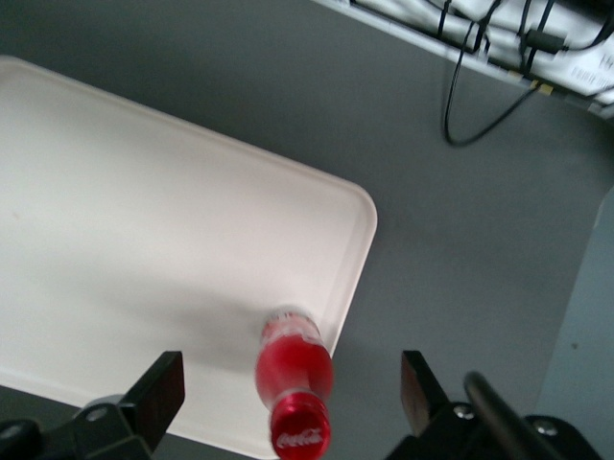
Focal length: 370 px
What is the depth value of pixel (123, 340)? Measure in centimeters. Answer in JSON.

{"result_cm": 32}

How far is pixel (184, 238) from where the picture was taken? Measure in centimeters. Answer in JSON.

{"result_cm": 33}

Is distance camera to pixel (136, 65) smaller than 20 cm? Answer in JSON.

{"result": false}

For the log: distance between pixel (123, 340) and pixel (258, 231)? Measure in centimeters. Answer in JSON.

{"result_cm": 15}

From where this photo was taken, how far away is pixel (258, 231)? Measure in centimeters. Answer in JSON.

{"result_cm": 34}

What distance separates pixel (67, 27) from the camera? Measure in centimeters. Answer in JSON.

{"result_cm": 33}

